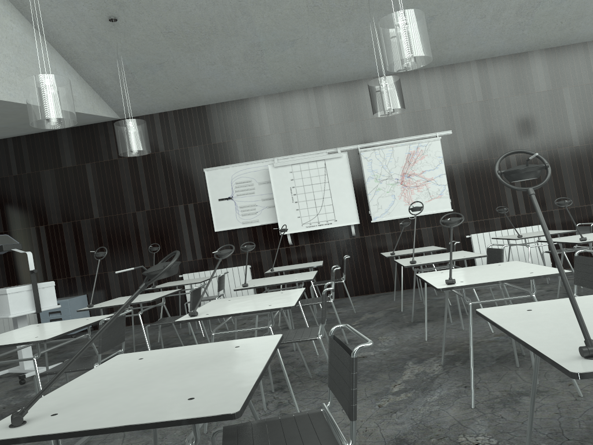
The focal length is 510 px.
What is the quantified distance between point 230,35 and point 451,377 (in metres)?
5.09

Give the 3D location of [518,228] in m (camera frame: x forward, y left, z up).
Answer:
(7.47, -3.22, -0.09)

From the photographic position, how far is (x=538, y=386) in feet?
9.61

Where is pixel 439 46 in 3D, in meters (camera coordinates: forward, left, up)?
(7.31, -2.03, 2.50)

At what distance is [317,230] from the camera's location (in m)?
7.81

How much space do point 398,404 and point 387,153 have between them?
16.8 feet

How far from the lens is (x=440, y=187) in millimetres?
7568

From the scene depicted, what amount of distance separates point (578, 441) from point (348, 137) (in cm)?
605

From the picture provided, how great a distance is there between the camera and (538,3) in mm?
6692

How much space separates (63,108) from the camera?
4.19 metres

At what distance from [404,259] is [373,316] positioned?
1.04 meters

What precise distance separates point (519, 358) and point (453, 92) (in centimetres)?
518

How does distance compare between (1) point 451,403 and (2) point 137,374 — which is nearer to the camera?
(2) point 137,374

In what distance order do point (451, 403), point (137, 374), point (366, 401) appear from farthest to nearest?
point (366, 401), point (451, 403), point (137, 374)

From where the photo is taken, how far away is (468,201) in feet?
25.0

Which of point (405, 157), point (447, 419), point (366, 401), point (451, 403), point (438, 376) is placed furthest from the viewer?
point (405, 157)

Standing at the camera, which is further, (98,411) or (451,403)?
(451,403)

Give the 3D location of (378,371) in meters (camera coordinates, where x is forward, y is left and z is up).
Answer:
(3.68, -0.59, -1.07)

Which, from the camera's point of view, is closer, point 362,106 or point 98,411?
point 98,411

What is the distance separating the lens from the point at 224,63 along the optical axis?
712cm

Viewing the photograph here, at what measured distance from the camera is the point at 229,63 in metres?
7.13

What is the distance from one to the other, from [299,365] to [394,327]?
4.42ft

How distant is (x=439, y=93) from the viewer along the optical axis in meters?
7.73
